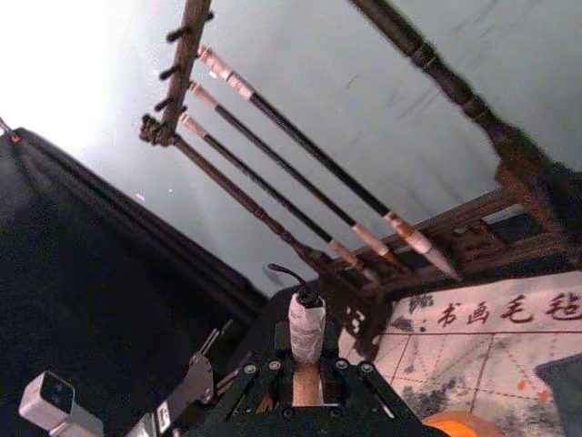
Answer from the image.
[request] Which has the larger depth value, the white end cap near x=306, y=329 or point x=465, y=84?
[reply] point x=465, y=84
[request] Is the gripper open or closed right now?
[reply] It looks closed around a pale, wrapped-looking handle with a black loop at its end.
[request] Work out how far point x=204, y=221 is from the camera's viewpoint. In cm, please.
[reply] 85.8 centimeters
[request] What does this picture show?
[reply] A tilted wrist-camera view shows calligraphy brushes hanging from a dark wooden rack while a gripper holds something with a black loop in the foreground.
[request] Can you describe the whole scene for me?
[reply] Three long brushes with dark handles hang from a carved wooden stand in front of a pale wall, next to a large black area on the left. Below them is a light mat with red grid lines, Chinese characters and dark ink stains. A black gripper at the bottom edge holds a pale handle with a black loop, and part of a rounded orange object shows beside it.
